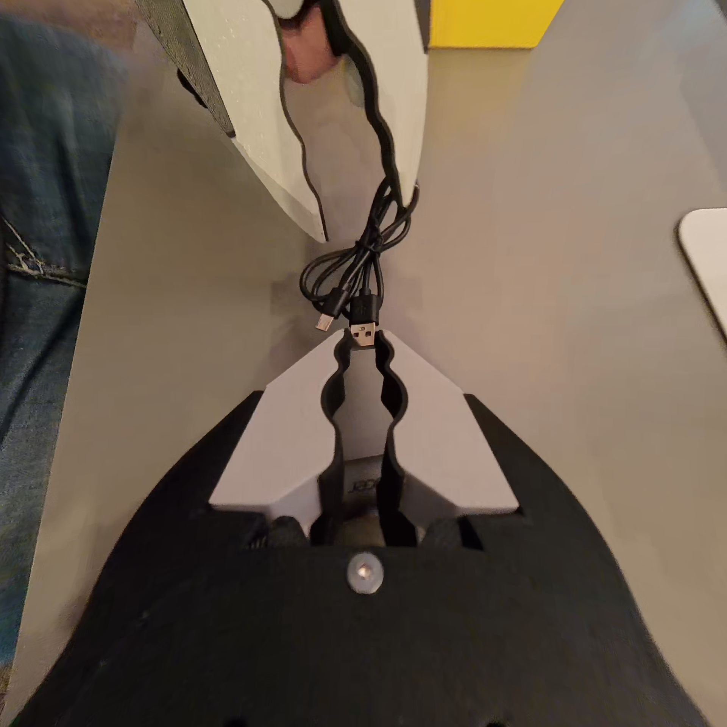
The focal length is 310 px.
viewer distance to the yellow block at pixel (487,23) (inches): 10.1
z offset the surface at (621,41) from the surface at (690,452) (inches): 4.4
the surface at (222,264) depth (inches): 7.6
